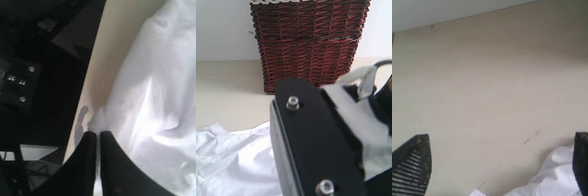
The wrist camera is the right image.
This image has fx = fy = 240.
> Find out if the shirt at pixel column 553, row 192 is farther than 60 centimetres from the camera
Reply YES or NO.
NO.
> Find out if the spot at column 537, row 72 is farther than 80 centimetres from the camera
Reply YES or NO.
NO.
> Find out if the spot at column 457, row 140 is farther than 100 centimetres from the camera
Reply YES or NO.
NO.
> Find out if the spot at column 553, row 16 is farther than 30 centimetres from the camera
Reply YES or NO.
YES.
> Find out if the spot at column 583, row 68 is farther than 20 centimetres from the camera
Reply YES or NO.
YES.
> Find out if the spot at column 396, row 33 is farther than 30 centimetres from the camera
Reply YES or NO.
YES.
